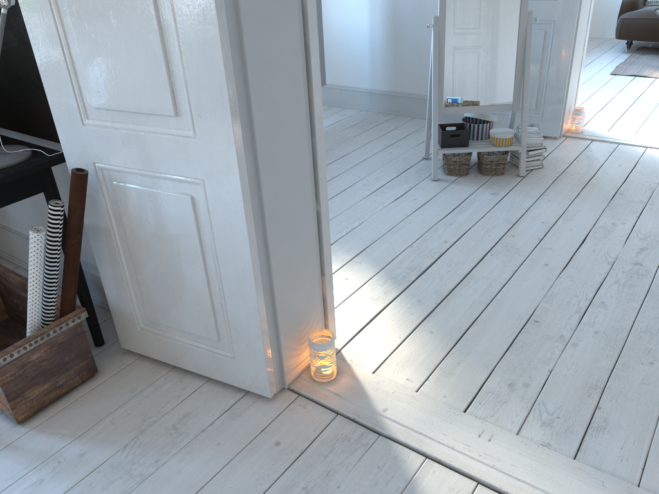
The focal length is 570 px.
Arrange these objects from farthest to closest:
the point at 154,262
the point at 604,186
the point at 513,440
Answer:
the point at 604,186
the point at 154,262
the point at 513,440

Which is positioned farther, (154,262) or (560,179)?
(560,179)

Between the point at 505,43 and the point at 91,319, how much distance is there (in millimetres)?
2608

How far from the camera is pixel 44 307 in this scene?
6.05 ft

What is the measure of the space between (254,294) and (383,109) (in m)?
3.44

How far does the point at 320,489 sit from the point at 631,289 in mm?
1549

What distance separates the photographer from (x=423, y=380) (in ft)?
6.35

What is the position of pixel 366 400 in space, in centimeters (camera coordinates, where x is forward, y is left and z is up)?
(185, -12, -46)

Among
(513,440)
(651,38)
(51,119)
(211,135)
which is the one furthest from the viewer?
(651,38)

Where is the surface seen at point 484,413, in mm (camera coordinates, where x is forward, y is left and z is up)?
(1789, -487, -489)

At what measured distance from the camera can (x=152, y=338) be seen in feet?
6.63

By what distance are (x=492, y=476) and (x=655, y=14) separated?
549cm

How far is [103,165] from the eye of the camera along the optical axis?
1.71m

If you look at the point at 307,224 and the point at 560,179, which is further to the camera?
the point at 560,179

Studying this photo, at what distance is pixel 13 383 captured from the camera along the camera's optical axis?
1791 millimetres

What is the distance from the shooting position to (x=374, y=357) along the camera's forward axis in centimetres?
205

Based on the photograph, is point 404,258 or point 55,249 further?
point 404,258

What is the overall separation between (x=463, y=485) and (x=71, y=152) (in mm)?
1504

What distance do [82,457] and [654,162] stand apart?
3.47 metres

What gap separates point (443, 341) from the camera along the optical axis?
2.11 metres

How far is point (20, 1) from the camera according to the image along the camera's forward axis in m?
1.55

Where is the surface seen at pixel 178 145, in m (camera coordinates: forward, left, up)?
(1.53, 0.40, 0.30)

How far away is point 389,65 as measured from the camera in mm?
4568
